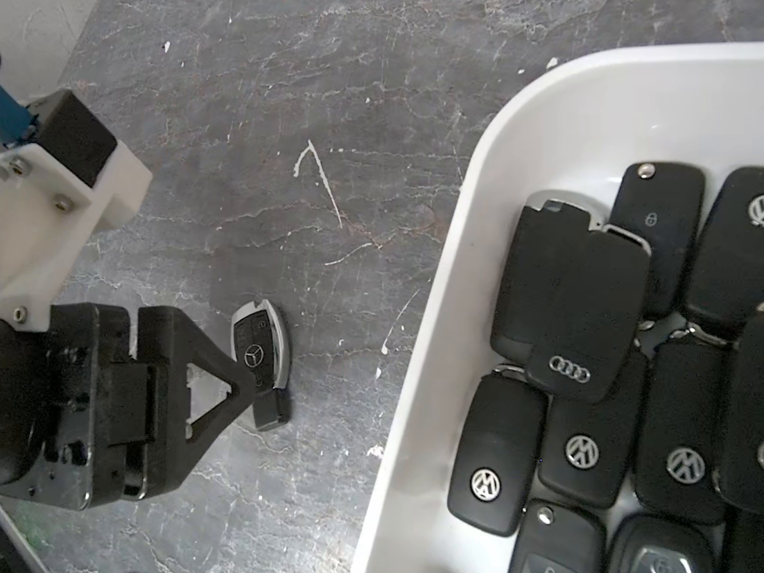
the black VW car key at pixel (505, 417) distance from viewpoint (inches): 8
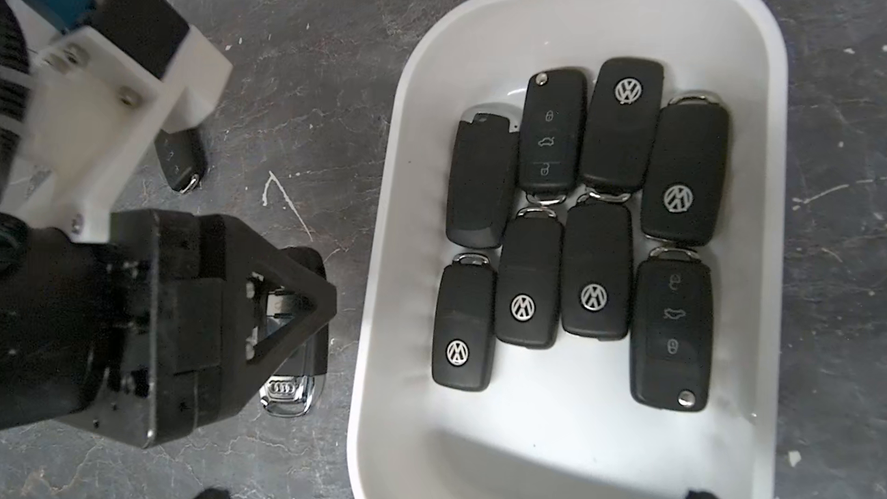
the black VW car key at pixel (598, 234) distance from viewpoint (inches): 9
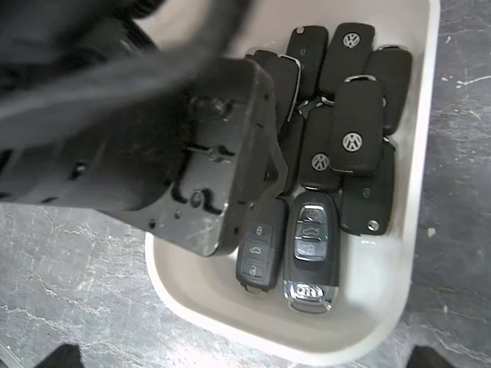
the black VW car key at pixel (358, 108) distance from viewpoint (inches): 9
